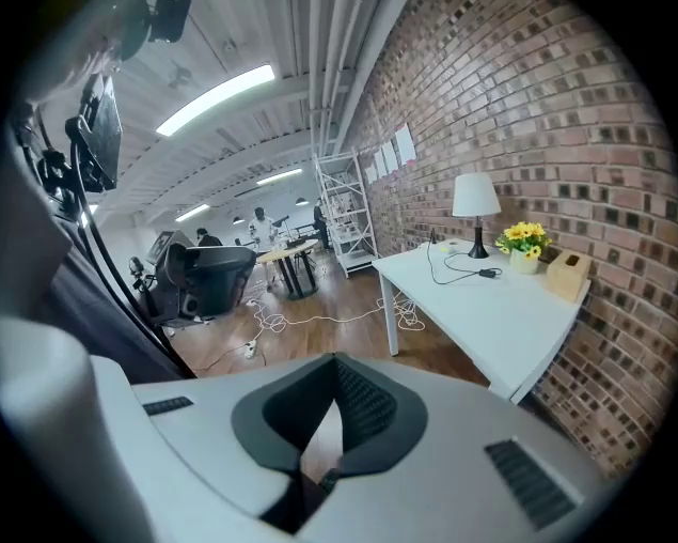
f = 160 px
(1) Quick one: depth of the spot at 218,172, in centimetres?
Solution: 270.1 centimetres
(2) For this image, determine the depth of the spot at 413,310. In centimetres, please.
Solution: 147.6 centimetres
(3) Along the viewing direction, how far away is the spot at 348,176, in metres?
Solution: 2.821 metres
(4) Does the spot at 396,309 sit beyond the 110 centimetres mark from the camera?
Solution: Yep
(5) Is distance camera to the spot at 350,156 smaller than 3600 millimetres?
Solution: Yep
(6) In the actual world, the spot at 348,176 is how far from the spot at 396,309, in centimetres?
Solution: 256.4 centimetres
